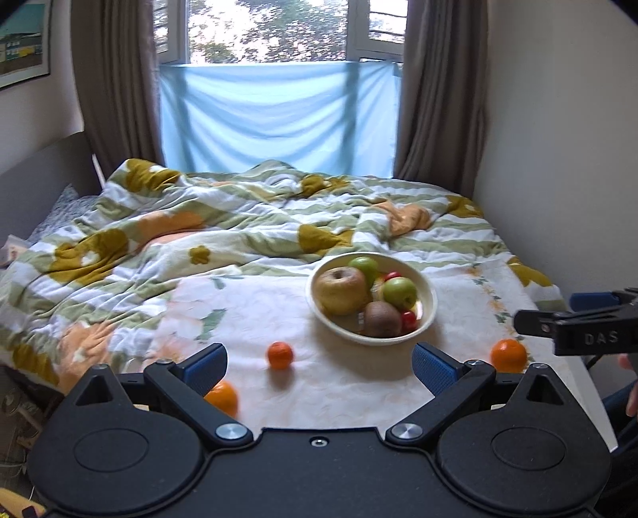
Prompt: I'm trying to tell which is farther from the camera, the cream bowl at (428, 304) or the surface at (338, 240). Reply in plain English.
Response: Of the cream bowl at (428, 304) and the surface at (338, 240), the one sitting further away is the surface at (338, 240).

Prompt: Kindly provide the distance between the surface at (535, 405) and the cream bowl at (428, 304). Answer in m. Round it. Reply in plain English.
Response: Straight-line distance, the surface at (535, 405) to the cream bowl at (428, 304): 0.38 meters.

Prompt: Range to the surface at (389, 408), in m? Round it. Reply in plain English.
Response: The range from the camera to the surface at (389, 408) is 0.32 meters.

